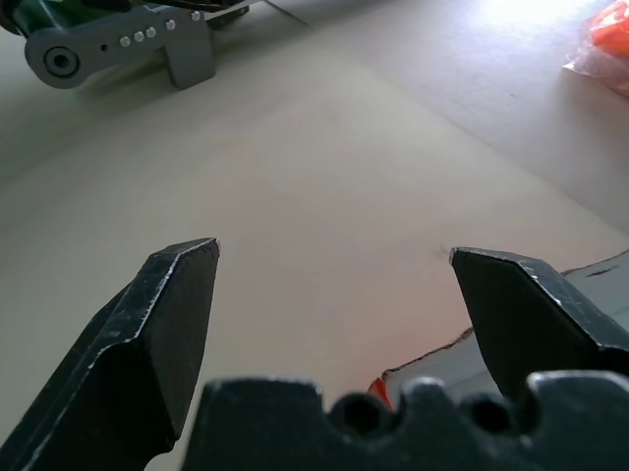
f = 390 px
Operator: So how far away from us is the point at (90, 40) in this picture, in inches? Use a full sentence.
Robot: From where the picture was taken, the point at (90, 40) is about 10.3 inches away.
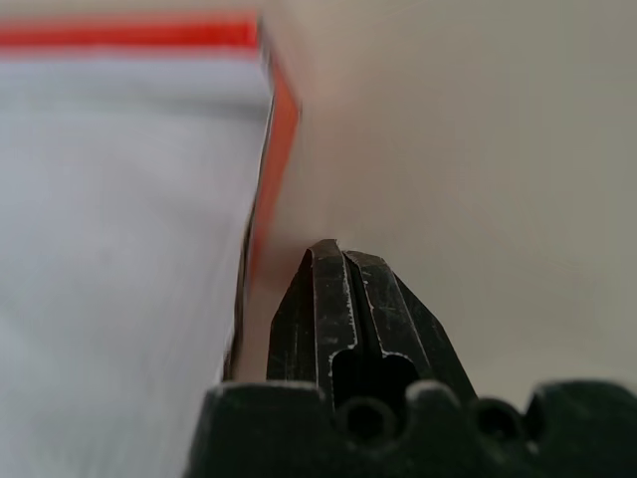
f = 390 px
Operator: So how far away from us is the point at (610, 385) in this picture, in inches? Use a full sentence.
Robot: From where the picture was taken, the point at (610, 385) is about 2.1 inches away.
